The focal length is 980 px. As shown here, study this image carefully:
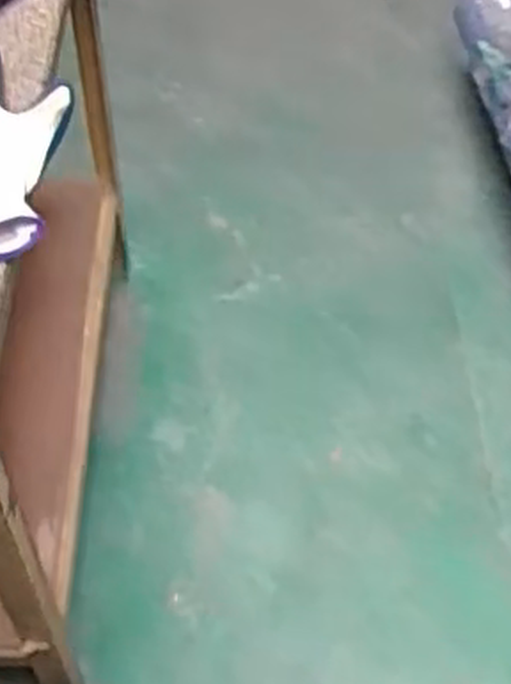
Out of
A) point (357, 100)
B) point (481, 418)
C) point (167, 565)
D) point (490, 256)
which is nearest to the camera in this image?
point (167, 565)

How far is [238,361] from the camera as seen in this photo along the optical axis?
1.229m

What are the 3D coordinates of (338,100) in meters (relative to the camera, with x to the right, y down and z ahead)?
(0.129, -0.383, 1.608)

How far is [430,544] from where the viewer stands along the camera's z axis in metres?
1.090

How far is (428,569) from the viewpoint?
1.071 meters

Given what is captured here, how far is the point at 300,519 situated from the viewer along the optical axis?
110.0 cm

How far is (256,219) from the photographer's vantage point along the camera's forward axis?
144.1 cm

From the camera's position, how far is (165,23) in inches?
67.19

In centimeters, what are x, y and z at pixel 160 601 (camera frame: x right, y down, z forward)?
(-10.2, 28.0, 104.5)

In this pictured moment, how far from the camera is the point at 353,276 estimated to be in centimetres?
131.9

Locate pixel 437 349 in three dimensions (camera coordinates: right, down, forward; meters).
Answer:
(0.227, 0.010, 1.261)

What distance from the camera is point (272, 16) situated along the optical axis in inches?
65.89

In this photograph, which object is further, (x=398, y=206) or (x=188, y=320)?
(x=398, y=206)

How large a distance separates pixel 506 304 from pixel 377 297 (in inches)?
6.71

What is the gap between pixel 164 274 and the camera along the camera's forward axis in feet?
4.380

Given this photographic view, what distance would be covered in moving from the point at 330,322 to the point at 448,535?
12.31 inches

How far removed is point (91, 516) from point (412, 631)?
37.1cm

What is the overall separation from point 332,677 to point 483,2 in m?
0.974

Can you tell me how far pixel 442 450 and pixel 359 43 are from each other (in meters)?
0.768

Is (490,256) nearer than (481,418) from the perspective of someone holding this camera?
No

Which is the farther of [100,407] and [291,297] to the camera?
[291,297]

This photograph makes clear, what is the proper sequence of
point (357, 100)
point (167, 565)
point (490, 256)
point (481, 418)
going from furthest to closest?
point (357, 100), point (490, 256), point (481, 418), point (167, 565)

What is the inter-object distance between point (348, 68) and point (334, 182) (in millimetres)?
257
